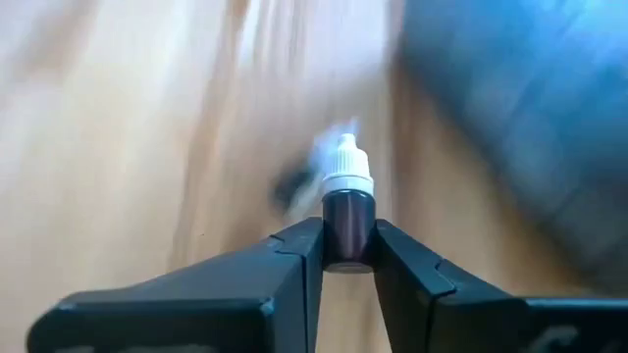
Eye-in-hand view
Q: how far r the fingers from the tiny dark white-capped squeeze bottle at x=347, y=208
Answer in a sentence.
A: The tiny dark white-capped squeeze bottle at x=347, y=208 is located 1.7 cm from the end effector's fingertips.
